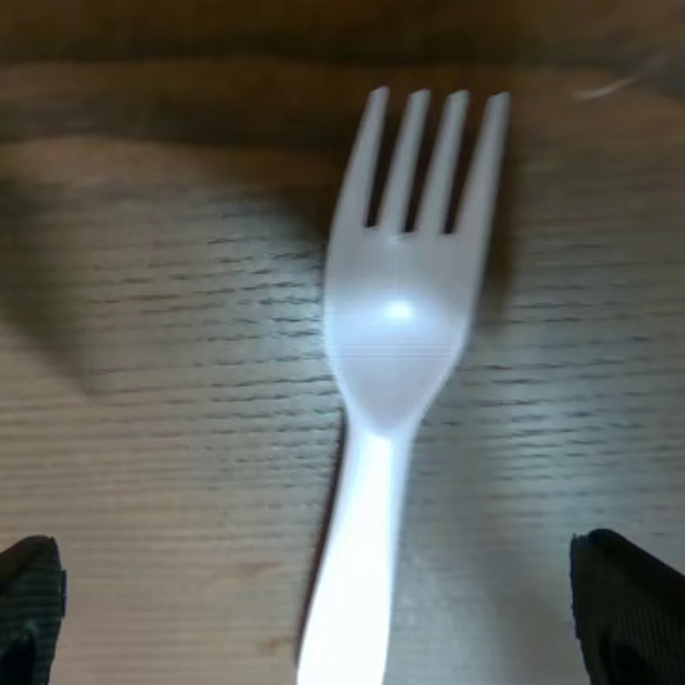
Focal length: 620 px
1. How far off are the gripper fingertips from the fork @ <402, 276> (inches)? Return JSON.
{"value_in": 1.9}
